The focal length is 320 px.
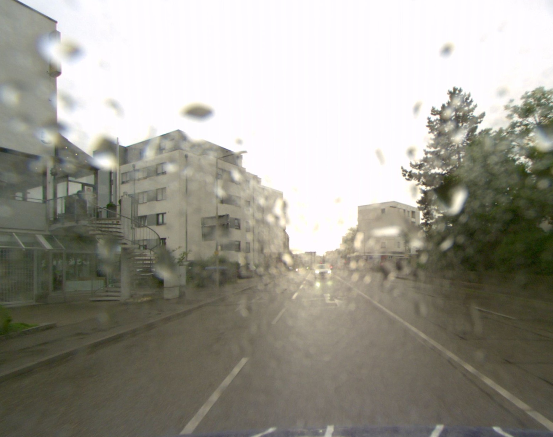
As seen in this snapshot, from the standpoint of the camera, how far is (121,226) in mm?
14616

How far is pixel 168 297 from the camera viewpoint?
46.5ft

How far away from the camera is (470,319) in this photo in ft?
26.6

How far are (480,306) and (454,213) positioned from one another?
12336 millimetres

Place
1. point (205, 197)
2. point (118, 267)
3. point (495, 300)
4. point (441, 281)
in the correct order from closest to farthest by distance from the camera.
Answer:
point (495, 300) < point (118, 267) < point (441, 281) < point (205, 197)

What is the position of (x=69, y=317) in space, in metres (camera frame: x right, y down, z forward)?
(-6.46, 3.24, 11.32)

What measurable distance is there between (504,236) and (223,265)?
63.4 ft

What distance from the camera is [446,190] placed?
23692 millimetres

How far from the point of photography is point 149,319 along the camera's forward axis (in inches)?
406

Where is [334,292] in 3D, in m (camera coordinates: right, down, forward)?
(3.18, 3.91, 16.64)

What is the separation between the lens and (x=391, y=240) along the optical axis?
75073 millimetres

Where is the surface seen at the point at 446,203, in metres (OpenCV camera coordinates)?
(13.33, -1.27, 23.71)

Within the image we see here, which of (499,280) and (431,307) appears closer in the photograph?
(431,307)

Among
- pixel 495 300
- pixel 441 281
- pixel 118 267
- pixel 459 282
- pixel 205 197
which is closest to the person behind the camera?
pixel 495 300

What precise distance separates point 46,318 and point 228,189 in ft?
102

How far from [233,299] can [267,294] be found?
2254mm

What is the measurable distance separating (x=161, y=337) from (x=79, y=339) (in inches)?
65.9

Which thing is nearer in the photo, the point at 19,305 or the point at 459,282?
the point at 19,305

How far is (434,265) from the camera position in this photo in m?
28.8

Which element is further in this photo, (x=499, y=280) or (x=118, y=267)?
(x=499, y=280)

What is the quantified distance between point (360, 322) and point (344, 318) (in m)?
0.70

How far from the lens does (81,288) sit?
16517 mm

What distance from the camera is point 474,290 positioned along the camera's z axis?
52.6 feet
